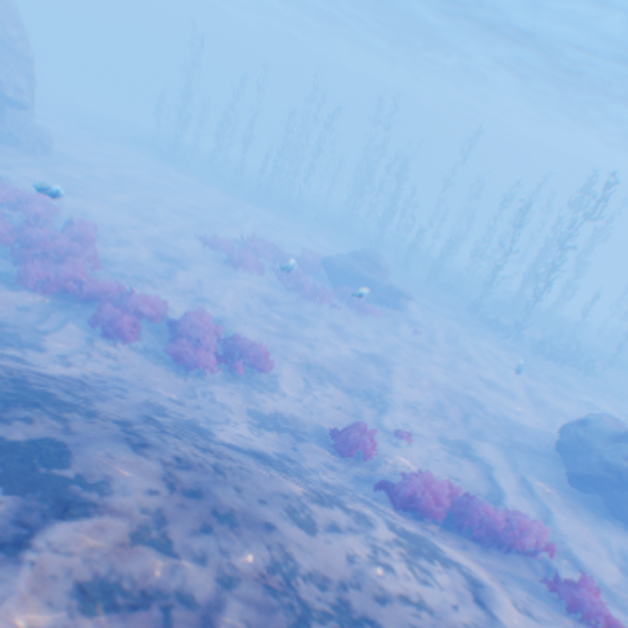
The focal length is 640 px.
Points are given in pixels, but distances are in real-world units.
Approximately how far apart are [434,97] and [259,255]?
59.4 metres

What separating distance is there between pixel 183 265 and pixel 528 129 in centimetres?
6032

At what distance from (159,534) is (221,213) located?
3002 centimetres

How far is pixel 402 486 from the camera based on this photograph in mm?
11310

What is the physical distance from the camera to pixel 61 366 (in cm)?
1163

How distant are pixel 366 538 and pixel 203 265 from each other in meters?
16.9

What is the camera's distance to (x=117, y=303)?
15.4 meters

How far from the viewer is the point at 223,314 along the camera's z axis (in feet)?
62.1

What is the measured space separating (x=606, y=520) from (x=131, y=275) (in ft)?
46.9

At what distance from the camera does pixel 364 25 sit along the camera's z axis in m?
51.8

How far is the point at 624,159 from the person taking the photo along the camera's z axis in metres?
65.5

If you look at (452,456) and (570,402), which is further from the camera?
(570,402)

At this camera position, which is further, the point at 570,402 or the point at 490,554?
the point at 570,402

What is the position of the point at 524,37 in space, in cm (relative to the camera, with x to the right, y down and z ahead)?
(1040, -1320, 3570)

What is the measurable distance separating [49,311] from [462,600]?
1110 cm

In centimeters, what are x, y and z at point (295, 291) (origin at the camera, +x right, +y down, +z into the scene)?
(-71, -61, 2470)

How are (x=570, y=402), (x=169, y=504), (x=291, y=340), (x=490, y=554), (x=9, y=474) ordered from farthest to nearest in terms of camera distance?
(x=570, y=402)
(x=291, y=340)
(x=490, y=554)
(x=169, y=504)
(x=9, y=474)

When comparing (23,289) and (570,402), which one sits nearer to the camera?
(23,289)

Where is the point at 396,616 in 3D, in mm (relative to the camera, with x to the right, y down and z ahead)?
(826, 3027, 5968)

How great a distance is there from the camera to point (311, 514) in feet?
24.3

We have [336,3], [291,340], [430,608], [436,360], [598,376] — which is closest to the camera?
[430,608]

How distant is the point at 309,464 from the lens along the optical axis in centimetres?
1139

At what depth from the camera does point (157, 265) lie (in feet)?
69.2
